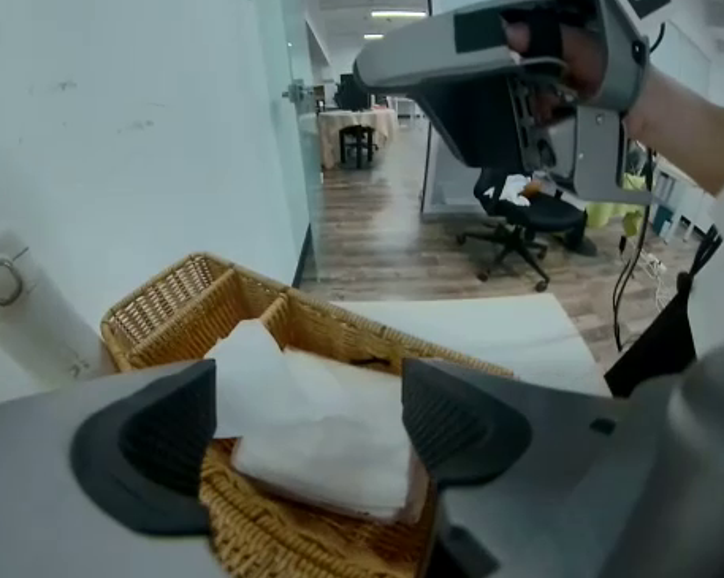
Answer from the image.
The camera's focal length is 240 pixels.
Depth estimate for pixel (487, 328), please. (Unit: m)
0.255 m
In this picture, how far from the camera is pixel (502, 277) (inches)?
52.8 in
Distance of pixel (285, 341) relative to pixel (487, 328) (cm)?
20.7 cm
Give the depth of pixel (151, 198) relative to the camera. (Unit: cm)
25.9 cm
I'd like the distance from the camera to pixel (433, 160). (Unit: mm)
1550 mm
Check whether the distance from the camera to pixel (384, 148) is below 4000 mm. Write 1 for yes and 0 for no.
1
